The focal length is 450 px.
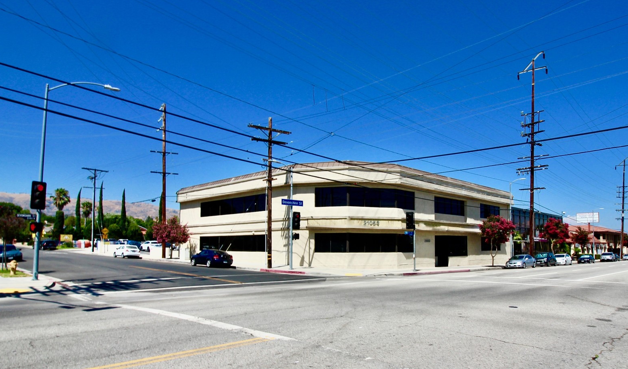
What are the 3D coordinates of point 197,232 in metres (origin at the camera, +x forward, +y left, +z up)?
(49.09, 12.26, -5.17)

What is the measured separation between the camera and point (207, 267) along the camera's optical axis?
34194mm

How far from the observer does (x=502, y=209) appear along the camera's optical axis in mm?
52353

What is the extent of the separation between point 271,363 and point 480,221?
1752 inches

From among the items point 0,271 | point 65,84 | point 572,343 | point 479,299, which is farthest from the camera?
point 0,271

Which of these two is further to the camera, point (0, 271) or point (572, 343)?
point (0, 271)

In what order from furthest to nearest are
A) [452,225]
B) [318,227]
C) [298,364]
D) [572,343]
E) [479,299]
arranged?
[452,225] → [318,227] → [479,299] → [572,343] → [298,364]

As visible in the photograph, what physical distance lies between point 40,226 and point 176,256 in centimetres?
3173

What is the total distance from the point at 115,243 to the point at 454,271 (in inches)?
2327

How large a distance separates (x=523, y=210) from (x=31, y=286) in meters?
67.6

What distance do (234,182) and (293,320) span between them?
34.3 meters

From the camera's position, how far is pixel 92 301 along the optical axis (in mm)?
14541

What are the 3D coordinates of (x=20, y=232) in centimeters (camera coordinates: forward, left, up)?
(3293, 2021, -333)

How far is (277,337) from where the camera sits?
328 inches

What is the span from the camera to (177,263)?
41131mm

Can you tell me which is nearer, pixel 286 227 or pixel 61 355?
pixel 61 355

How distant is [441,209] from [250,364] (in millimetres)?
37934

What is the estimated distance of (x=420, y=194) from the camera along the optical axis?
39608mm

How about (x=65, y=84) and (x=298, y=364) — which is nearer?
(x=298, y=364)

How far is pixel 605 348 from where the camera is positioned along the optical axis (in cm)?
742

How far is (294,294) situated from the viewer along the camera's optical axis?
52.5 ft

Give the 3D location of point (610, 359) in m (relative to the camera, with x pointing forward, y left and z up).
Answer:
(6.70, -4.67, -2.77)

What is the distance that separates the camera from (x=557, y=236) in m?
59.7
